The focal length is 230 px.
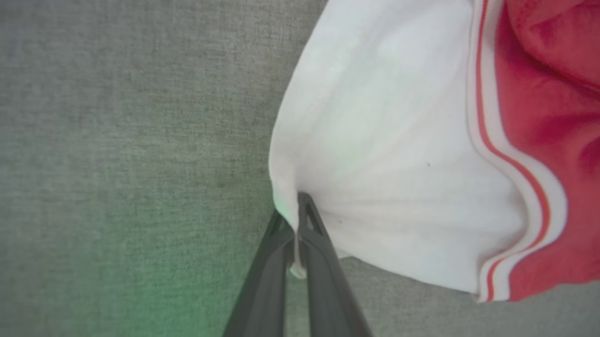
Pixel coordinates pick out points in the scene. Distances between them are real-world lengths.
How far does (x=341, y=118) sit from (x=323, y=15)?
3.7 centimetres

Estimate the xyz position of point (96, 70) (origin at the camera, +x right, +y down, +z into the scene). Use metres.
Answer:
(-0.067, -0.030, 0.073)

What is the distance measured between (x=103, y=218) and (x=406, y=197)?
0.358 feet

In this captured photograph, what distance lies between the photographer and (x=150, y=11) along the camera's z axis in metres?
0.076

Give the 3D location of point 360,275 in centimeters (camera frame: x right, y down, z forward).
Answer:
(2.5, 4.7, 9.4)

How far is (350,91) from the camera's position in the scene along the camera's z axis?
0.277 ft

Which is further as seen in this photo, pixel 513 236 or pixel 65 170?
pixel 513 236

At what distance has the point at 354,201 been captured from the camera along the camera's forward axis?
8.8 cm

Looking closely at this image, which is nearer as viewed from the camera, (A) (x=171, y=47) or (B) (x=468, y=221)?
(A) (x=171, y=47)

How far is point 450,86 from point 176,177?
11.1 centimetres

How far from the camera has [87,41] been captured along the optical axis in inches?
2.87

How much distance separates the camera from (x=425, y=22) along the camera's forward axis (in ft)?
0.291

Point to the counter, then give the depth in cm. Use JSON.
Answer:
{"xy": [94, 116], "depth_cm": 7.3}

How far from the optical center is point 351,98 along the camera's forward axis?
85 mm

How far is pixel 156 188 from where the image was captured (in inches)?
3.03

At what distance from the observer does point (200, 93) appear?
79 mm

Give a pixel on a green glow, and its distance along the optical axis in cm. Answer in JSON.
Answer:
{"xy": [177, 299], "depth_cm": 8.1}

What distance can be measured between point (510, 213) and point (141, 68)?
0.528 feet
